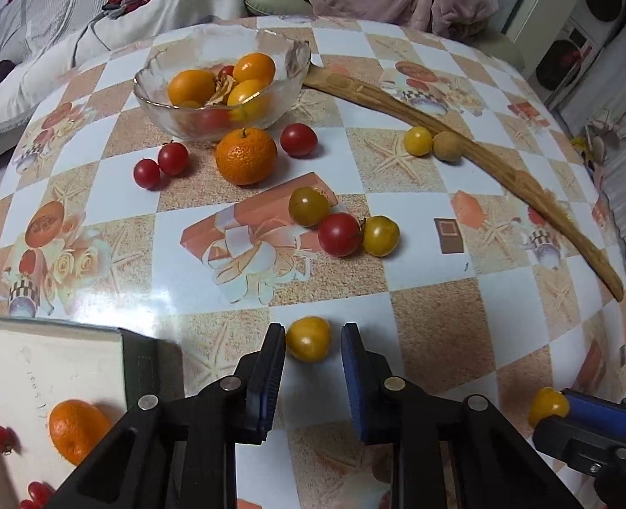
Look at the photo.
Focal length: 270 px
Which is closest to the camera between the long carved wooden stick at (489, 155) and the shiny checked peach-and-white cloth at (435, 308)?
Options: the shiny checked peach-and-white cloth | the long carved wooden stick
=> the shiny checked peach-and-white cloth
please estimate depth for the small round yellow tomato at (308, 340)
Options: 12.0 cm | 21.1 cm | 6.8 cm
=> 12.0 cm
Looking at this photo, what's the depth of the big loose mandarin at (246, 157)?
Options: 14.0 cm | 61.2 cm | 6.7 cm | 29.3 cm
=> 14.0 cm
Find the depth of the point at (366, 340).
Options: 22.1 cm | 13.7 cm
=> 13.7 cm
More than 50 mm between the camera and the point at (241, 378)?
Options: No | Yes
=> Yes
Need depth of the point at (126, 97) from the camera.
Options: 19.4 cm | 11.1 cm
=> 19.4 cm
